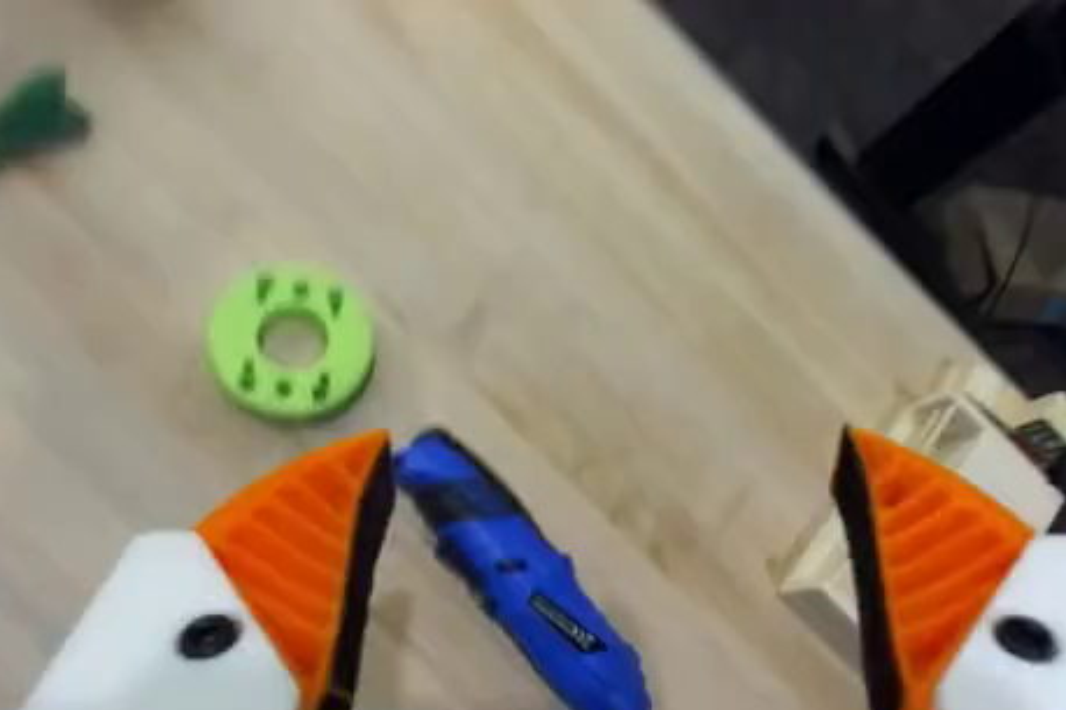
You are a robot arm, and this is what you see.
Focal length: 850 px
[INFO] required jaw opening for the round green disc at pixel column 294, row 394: 0.087 m.
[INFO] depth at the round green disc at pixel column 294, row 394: 0.468 m.
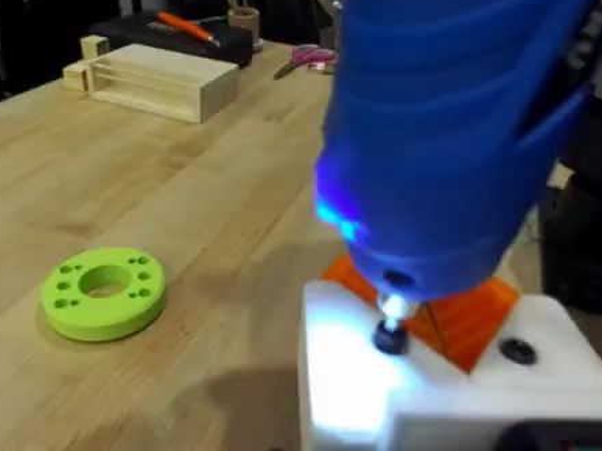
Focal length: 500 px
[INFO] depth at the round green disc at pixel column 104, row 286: 0.391 m.
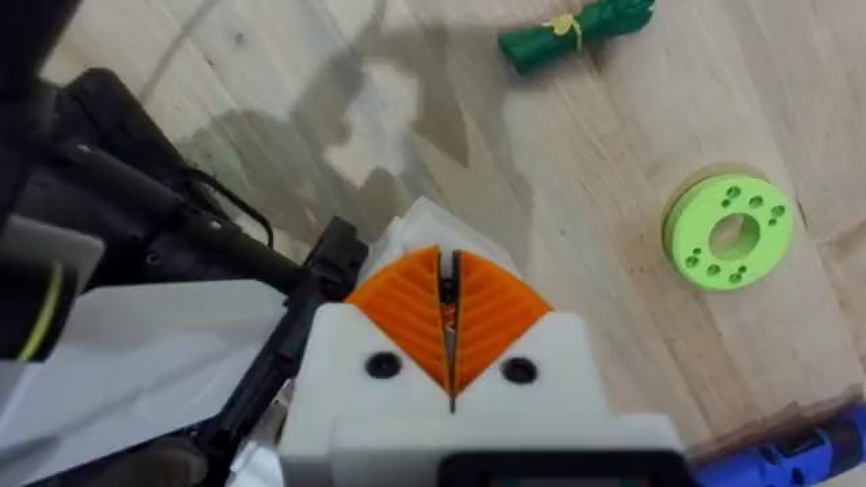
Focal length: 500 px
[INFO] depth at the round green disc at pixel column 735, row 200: 0.356 m.
